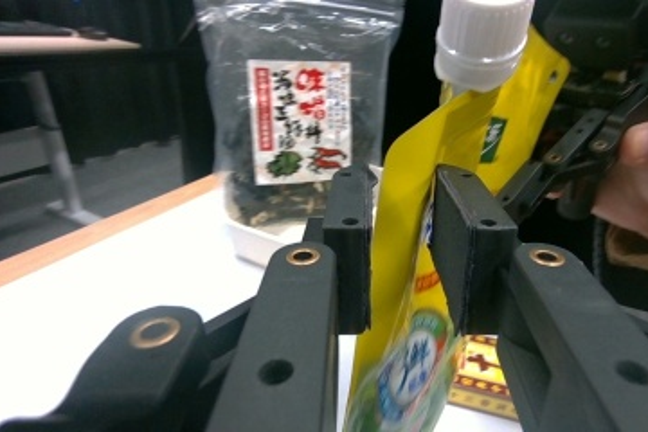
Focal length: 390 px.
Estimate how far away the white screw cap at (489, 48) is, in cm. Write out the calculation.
Physical span ≈ 2.3 cm
Edge pixels: (436, 48), (522, 48)
Apparent span = 522 − 436 = 86 px
Depth = focal length × physical span / apparent span = 390 × 2.3 / 86 = 10.4 cm
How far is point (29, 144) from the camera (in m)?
1.44
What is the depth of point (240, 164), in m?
0.39
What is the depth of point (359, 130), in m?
0.42
